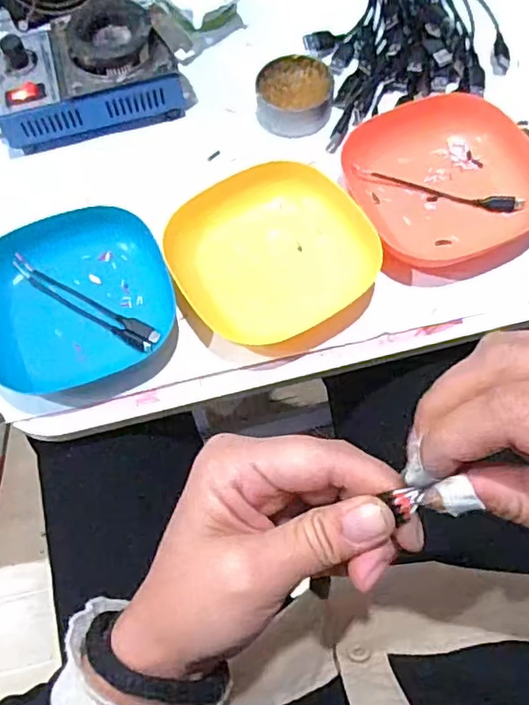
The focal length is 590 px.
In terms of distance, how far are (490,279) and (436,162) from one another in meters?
0.109

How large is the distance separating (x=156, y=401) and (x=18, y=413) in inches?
3.83

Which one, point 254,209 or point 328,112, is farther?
point 328,112

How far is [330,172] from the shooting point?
1.587 ft

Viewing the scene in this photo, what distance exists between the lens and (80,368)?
0.413m

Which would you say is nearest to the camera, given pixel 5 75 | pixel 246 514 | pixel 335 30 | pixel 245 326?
pixel 246 514

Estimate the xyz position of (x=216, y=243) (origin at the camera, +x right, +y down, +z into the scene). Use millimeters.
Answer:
(-36, -80, 446)

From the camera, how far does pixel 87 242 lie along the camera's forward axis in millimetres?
456

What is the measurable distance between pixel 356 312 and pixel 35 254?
0.792 feet

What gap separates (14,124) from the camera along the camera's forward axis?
1.581 feet

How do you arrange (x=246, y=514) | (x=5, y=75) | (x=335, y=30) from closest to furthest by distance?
1. (x=246, y=514)
2. (x=5, y=75)
3. (x=335, y=30)

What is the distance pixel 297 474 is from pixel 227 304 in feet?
0.781

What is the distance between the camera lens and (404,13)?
54.4cm

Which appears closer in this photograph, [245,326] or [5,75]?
[245,326]

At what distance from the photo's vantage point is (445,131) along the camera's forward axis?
0.488m

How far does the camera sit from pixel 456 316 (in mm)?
429

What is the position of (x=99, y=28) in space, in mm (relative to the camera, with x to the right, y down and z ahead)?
(-133, -259, 491)

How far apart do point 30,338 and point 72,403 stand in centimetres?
5.6

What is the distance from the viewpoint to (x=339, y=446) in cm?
21.4

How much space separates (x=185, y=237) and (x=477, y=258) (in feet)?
0.707

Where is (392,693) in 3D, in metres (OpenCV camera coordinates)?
(0.055, 0.146, 0.248)

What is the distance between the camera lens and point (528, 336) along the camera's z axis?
0.189 metres

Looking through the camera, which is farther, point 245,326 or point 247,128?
point 247,128
